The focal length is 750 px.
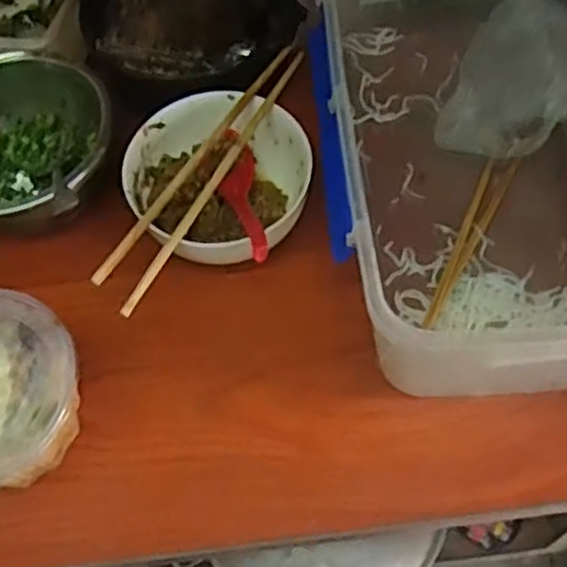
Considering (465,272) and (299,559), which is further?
(299,559)

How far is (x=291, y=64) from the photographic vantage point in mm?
644

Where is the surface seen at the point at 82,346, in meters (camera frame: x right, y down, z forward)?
(-0.166, 0.052, 0.619)

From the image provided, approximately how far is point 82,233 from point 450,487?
1.246 ft

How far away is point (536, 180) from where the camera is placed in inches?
26.07

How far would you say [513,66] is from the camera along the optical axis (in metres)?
0.66

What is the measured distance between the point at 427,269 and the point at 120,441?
28.4cm

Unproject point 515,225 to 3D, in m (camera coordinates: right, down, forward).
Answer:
(0.201, -0.050, 0.651)

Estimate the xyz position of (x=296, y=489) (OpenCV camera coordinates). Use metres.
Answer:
(0.010, 0.157, 0.576)

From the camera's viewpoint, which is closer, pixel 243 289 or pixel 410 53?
pixel 243 289

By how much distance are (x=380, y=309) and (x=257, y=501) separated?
0.651 feet

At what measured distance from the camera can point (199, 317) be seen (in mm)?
630

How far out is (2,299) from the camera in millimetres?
553

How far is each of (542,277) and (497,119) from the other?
15.2 cm

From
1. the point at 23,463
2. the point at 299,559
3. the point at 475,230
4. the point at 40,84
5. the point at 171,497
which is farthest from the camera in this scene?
the point at 299,559

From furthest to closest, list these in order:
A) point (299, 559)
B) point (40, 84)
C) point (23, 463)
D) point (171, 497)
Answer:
point (299, 559) > point (40, 84) > point (171, 497) > point (23, 463)

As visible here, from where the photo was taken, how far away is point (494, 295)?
1.973 feet

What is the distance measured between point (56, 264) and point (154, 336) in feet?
0.38

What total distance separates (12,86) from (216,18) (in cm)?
21.0

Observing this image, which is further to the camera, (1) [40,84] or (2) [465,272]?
(1) [40,84]

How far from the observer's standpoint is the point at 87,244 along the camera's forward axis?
665 millimetres

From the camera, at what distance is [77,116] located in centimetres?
71.9

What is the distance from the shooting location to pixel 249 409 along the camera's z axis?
1.947ft
